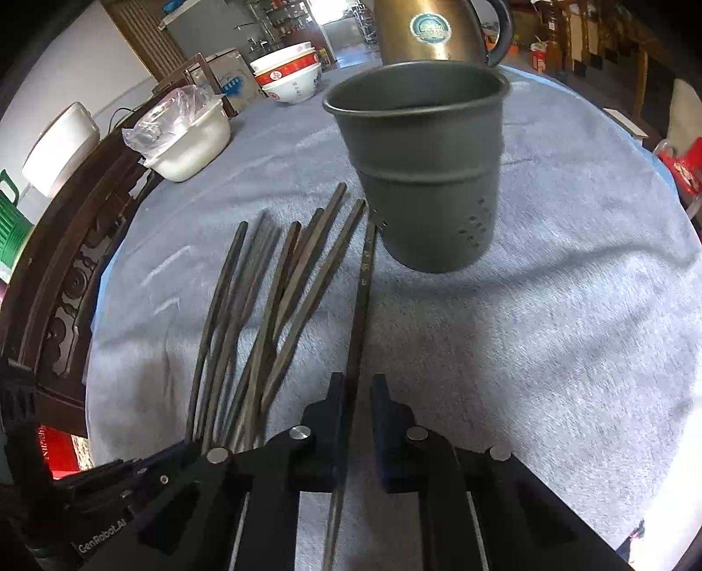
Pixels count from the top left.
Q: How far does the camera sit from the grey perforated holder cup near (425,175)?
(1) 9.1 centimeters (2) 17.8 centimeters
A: (1) 9.1 centimeters
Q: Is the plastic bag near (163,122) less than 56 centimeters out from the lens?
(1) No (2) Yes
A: (2) Yes
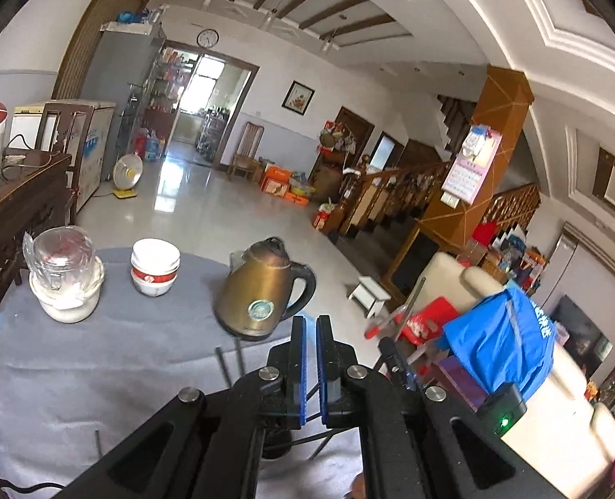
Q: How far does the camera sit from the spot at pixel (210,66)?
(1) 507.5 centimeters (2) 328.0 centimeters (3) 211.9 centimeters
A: (2) 328.0 centimeters
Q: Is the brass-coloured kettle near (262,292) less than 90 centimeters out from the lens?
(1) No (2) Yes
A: (2) Yes
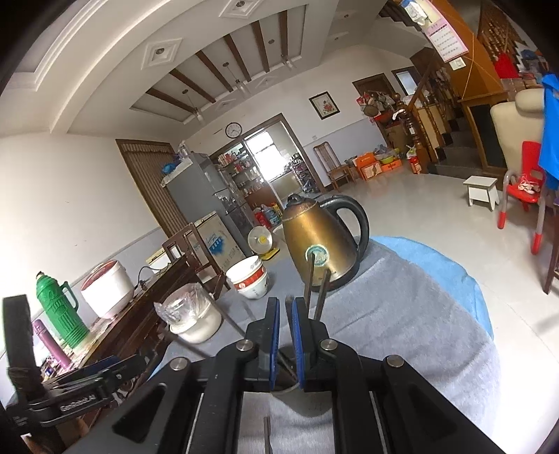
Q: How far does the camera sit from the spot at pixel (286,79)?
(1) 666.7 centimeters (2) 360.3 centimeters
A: (2) 360.3 centimeters
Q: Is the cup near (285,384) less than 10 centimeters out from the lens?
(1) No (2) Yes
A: (1) No
